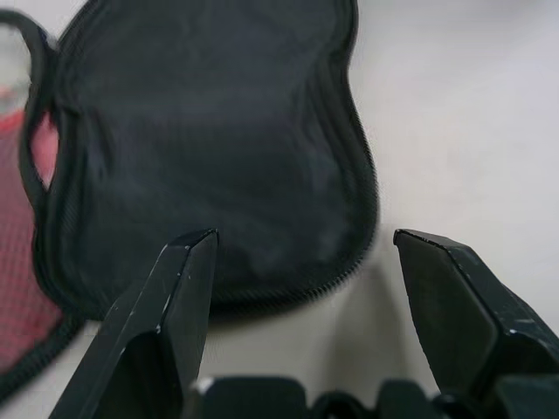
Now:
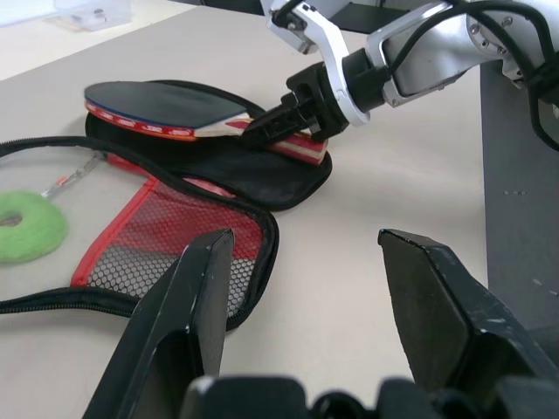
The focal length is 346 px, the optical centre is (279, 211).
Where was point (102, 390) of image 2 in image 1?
on the gripper
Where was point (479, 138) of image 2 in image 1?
out of view
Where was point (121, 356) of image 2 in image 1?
on the gripper
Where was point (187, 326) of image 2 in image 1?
on the gripper
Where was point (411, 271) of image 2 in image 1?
on the gripper
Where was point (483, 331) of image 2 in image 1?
on the gripper
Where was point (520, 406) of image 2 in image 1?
on the gripper
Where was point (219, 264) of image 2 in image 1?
on the gripper
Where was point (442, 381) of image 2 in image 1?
on the gripper
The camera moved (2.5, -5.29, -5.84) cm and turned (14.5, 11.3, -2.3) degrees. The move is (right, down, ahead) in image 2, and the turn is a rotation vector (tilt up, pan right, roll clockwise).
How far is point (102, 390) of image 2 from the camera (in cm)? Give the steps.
In image 1: it moves with the camera, so can't triangulate
Estimated depth ≈ 5.7 cm
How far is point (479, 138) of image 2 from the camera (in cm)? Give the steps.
In image 1: out of view, so can't triangulate
Estimated depth ≈ 39.4 cm
